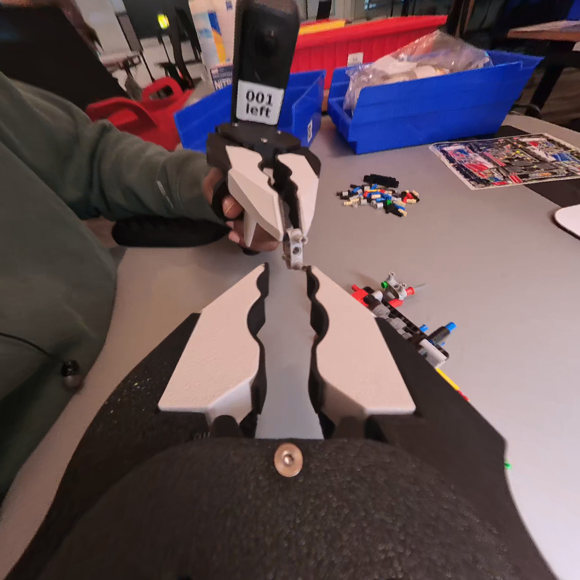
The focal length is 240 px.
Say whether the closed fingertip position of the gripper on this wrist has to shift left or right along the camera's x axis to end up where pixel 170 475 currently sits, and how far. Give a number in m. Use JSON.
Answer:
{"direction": "left", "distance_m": 0.023}

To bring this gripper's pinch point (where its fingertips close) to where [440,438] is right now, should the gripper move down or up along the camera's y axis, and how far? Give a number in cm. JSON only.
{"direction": "down", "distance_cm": 4.9}

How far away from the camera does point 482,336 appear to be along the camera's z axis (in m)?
0.200

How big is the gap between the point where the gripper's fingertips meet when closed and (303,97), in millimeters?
371

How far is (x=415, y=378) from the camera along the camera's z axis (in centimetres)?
7.1

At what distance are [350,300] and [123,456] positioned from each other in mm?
85

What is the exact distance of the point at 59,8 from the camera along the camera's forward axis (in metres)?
0.829

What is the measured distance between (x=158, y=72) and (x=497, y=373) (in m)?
5.641

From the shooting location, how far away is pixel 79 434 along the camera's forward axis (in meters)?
0.185

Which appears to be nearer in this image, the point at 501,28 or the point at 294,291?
the point at 294,291

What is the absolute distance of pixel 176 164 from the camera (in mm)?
289

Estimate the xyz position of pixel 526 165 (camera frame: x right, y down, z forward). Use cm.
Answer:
(35.6, -18.7, 36.6)

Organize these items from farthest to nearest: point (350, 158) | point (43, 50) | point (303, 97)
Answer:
point (43, 50)
point (350, 158)
point (303, 97)

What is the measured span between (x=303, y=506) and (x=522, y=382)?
0.689 feet

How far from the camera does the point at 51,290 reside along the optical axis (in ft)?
0.687

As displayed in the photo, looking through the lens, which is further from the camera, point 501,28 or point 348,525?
point 501,28

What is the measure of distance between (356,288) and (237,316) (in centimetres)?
14.6

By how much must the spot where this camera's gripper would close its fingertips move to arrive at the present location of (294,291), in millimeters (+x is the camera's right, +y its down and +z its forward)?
(5, 16, 102)

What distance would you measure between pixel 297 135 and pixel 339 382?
43.7cm

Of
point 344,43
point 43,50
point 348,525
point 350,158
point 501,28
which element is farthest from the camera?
point 501,28

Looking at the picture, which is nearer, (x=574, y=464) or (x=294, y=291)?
(x=574, y=464)

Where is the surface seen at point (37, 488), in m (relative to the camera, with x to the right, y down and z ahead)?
(-0.171, 0.134, 0.165)

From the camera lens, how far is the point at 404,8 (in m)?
2.821

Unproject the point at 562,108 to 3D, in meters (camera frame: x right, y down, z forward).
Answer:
(2.415, -1.609, 2.158)

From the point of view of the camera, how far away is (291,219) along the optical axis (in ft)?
0.500

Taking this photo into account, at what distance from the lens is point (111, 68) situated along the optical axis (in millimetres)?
3527

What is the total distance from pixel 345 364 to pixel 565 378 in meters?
0.206
